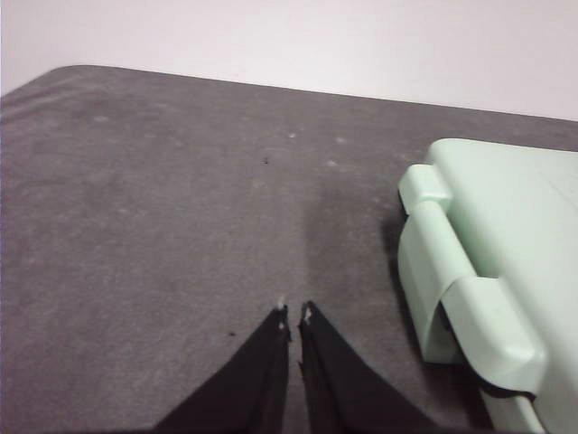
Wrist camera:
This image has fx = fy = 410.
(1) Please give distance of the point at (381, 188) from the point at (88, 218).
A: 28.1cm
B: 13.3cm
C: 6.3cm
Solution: A
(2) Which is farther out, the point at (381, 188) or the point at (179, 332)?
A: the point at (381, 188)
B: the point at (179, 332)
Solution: A
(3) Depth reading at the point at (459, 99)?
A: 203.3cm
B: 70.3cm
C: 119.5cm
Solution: B
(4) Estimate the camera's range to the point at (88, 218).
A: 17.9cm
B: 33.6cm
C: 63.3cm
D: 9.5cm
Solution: B
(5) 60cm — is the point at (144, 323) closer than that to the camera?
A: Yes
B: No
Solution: A
